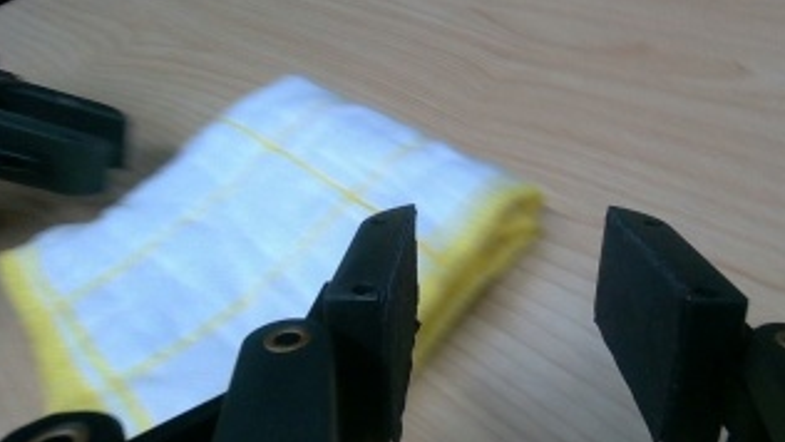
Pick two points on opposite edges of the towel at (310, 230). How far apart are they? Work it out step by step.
Physical size ≈ 15.9 cm
Opposite edges: (12, 303), (517, 181)
Size in the image = √((517 - 12)² + (303 - 181)²) = 520 px
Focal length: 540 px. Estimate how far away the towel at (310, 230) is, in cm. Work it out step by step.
Depth = focal length · physical size / size in the image = 540 · 15.9 / 520 = 16.5 cm
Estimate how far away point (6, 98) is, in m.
0.20
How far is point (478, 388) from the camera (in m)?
0.15
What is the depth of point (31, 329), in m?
0.16
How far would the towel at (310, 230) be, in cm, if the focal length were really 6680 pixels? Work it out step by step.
Depth = focal length · physical size / size in the image = 6680 · 15.9 / 520 = 204.3 cm
